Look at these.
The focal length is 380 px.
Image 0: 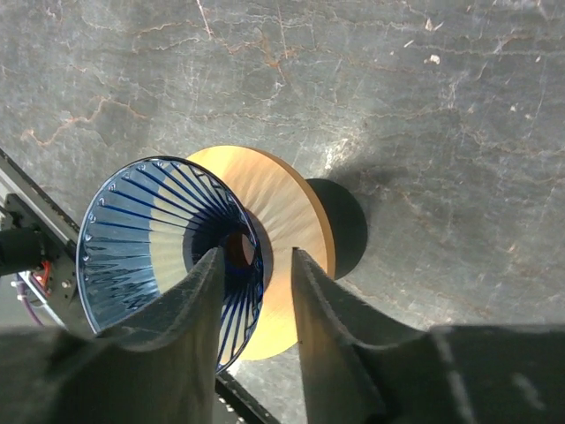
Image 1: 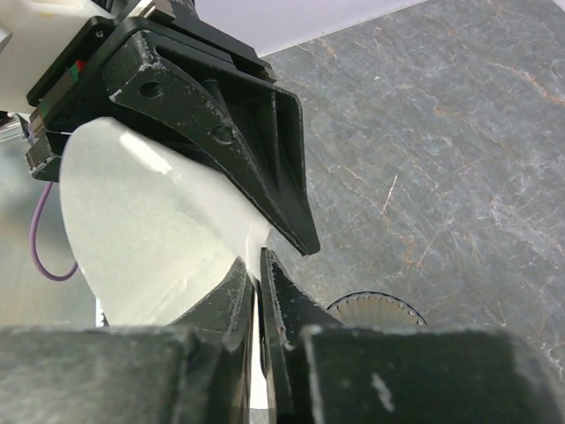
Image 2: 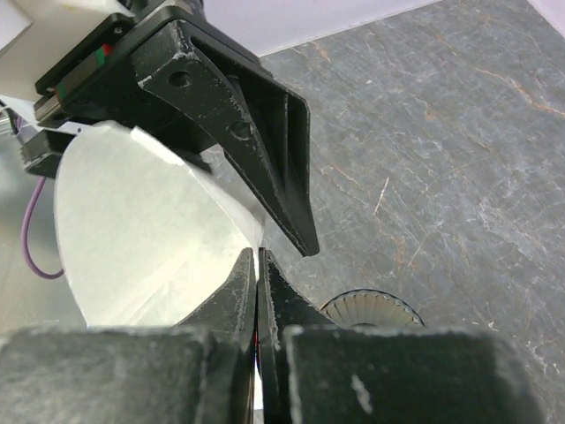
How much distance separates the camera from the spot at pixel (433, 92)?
About 0.653 metres.

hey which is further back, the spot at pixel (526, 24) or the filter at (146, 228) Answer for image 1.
The spot at pixel (526, 24).

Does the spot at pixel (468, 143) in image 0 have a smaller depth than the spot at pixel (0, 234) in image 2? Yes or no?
Yes.

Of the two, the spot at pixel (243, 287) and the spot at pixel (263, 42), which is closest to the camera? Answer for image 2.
The spot at pixel (243, 287).

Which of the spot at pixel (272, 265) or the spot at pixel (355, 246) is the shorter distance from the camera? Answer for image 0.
The spot at pixel (272, 265).

